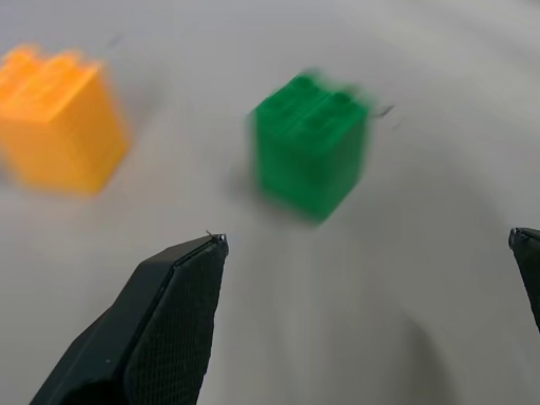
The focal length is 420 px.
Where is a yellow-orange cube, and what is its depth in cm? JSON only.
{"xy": [57, 119], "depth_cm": 13.7}
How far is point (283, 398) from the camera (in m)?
0.12
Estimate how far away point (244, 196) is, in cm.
17.0
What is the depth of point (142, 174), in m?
0.17
